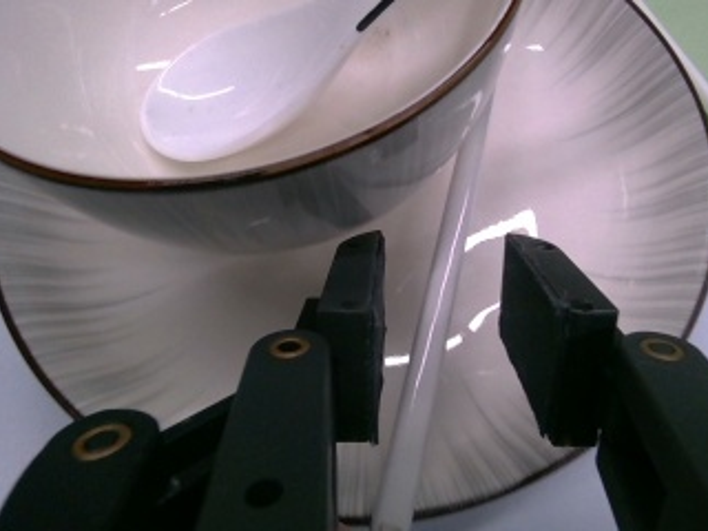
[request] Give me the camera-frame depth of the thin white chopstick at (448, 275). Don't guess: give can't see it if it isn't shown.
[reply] 13.6 cm
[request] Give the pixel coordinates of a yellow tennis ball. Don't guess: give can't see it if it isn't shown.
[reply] can't see it
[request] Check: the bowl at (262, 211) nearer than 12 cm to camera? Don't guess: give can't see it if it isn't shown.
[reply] Yep
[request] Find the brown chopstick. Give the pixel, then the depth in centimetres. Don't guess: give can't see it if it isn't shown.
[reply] can't see it
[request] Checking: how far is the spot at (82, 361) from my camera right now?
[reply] 11.5 cm
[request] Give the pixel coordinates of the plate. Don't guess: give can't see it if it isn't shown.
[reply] (616, 200)
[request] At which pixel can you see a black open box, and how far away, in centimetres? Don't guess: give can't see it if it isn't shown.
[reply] can't see it
